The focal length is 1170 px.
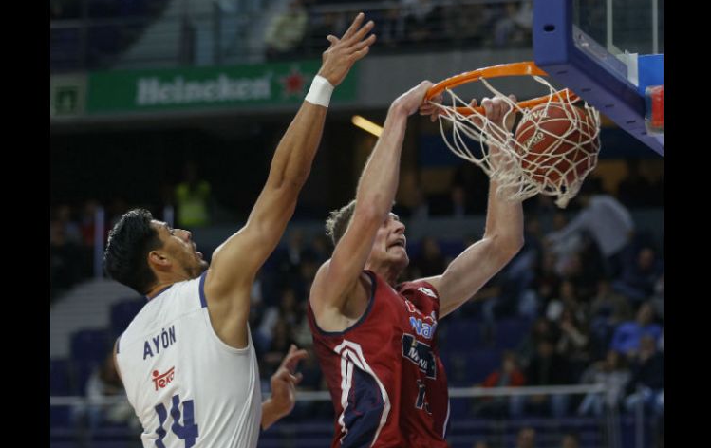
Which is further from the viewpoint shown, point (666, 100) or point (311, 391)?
point (311, 391)

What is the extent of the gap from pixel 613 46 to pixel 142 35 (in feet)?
43.5

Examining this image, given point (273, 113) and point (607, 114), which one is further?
point (273, 113)

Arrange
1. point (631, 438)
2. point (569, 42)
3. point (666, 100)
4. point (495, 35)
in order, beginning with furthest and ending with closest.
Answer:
point (495, 35) > point (631, 438) > point (569, 42) > point (666, 100)

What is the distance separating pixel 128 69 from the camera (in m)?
16.0

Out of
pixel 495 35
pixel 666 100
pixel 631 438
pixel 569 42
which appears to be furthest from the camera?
pixel 495 35

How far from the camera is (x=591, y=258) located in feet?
42.1

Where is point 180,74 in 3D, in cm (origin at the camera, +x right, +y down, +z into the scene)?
(-236, -202, 1571)

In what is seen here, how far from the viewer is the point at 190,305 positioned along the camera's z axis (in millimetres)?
4095

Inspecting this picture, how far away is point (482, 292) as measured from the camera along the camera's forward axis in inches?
520

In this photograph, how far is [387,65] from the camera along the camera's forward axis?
14.9m

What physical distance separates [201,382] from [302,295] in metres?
9.66

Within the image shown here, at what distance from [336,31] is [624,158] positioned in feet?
15.1

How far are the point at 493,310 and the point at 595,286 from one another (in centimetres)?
117

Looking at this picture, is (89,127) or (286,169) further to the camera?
(89,127)

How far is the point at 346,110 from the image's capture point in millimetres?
15492

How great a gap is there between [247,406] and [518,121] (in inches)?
67.0

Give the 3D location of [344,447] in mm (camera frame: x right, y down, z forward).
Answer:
(-40, 791, 4125)

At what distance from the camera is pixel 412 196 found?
16.7 metres

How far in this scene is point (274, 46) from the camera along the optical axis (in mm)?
15758

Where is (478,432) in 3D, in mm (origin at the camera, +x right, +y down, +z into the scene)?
(1159, 1957, 10945)

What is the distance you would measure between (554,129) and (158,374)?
175cm

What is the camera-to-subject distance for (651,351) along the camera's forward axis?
35.3ft
